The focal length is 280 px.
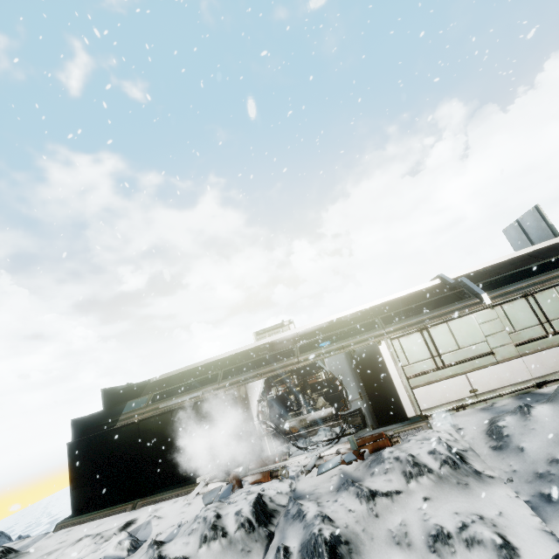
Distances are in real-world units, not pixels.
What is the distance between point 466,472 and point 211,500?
7.19 metres

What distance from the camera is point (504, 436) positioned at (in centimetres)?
698

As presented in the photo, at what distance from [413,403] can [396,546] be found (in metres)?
5.27

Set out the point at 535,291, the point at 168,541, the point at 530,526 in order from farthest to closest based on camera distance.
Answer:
the point at 535,291 > the point at 168,541 > the point at 530,526

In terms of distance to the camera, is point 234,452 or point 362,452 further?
point 234,452

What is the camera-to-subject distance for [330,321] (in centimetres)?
1372

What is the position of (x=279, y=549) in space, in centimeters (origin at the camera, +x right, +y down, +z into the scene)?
(1, 535, 554)

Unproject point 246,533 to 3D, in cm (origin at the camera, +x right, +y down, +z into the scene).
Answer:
(-75, 580, 639)

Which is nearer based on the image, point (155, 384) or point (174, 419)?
point (174, 419)

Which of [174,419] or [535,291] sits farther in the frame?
[174,419]

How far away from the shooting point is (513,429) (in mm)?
6988

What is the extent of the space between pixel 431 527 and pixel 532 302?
818 centimetres

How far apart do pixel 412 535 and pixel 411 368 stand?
5414 millimetres

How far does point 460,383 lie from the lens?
9.42 meters

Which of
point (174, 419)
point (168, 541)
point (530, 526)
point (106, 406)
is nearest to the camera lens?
point (530, 526)

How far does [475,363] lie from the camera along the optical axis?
945cm

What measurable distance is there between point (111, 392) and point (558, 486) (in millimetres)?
17645

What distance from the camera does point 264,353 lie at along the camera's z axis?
44.0ft

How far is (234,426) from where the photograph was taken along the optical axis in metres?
11.0

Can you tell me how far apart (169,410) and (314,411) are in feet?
28.1

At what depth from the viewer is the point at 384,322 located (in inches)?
684

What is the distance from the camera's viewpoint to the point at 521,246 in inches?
691

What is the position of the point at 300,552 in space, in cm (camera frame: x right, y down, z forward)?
(42, 532, 545)
